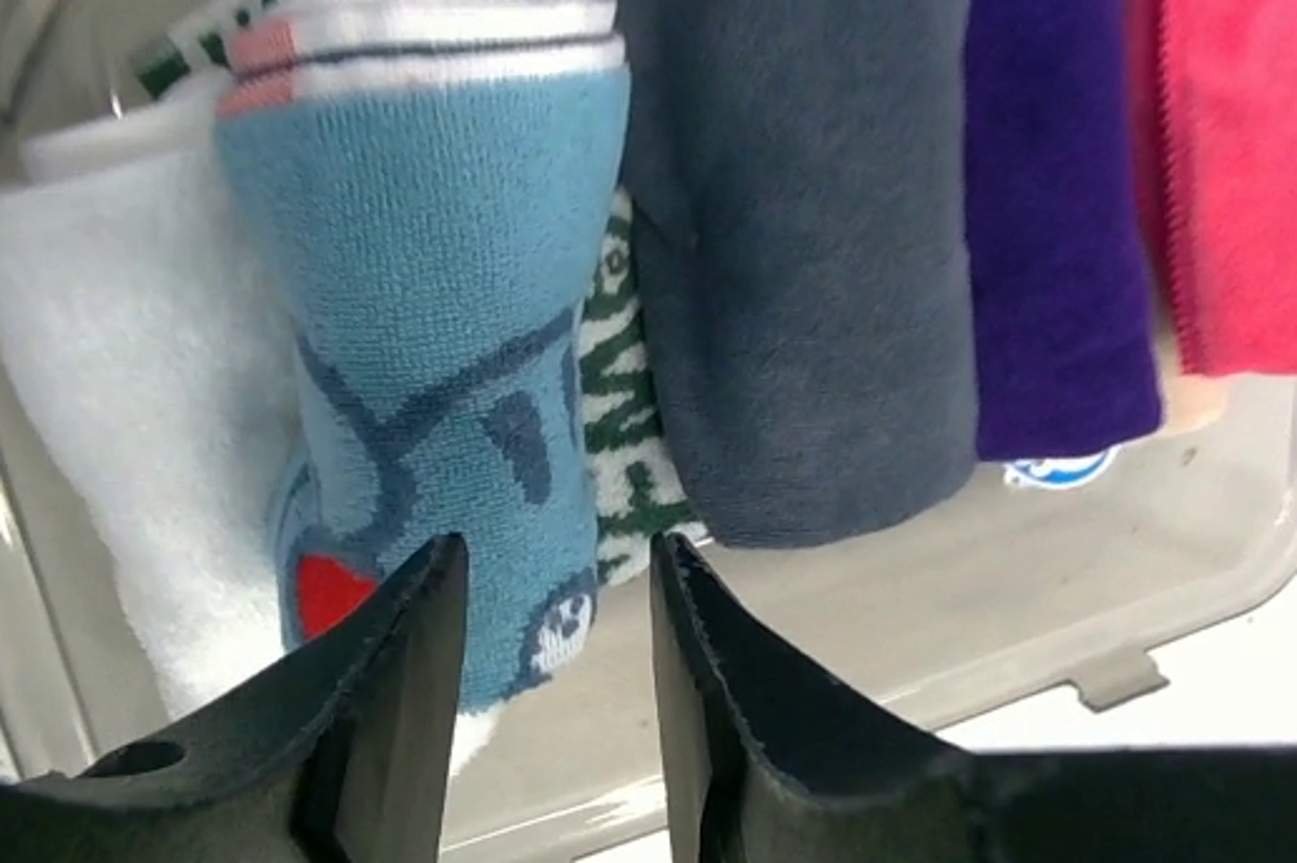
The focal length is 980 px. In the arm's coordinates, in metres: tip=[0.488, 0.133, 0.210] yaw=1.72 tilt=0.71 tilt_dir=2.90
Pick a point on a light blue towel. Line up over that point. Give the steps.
Light blue towel: pixel (422, 252)
Where the gripper would land: (513, 483)
Error right in the picture: about -0.016 m
Error up in the picture: about 0.042 m
Picture right, in the arm's axes = (cos(yaw), sin(yaw)) = (cos(1.72), sin(1.72)) = (-0.149, 0.989)
Picture up, in the arm's axes = (-sin(yaw), cos(yaw)) = (-0.989, -0.149)
Move = error right * picture right + error up * picture up = -0.016 * (-0.149, 0.989) + 0.042 * (-0.989, -0.149) = (-0.039, -0.022) m
Target = tip + move = (0.488, 0.133) + (-0.039, -0.022) = (0.449, 0.111) m
Length of the move = sqrt((-0.039)^2 + (-0.022)^2) = 0.045 m
Lined up to begin with (within 0.02 m)? 0.045 >= 0.02, so no
